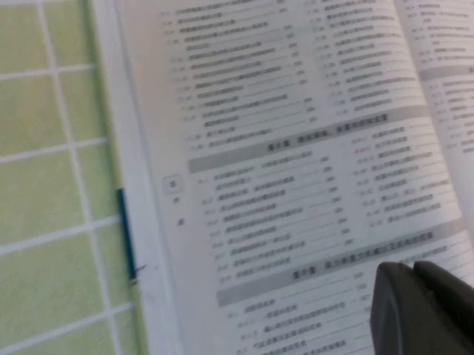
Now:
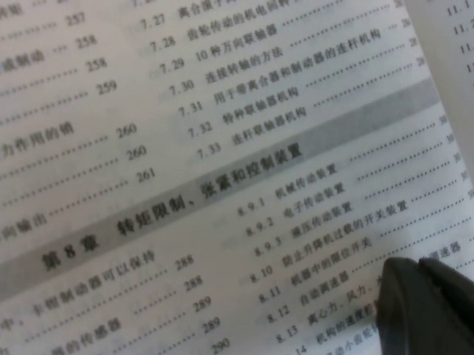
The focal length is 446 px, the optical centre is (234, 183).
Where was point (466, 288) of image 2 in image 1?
on the gripper
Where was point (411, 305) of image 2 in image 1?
on the gripper
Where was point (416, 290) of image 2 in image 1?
on the gripper
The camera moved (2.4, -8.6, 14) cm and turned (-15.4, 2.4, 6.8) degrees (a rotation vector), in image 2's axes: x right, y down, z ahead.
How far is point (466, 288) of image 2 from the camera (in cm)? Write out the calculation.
In image 1: it moves with the camera, so can't triangulate
Depth ≈ 9.4 cm
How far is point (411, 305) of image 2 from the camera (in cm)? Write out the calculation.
In image 1: it moves with the camera, so can't triangulate
Depth ≈ 8.8 cm
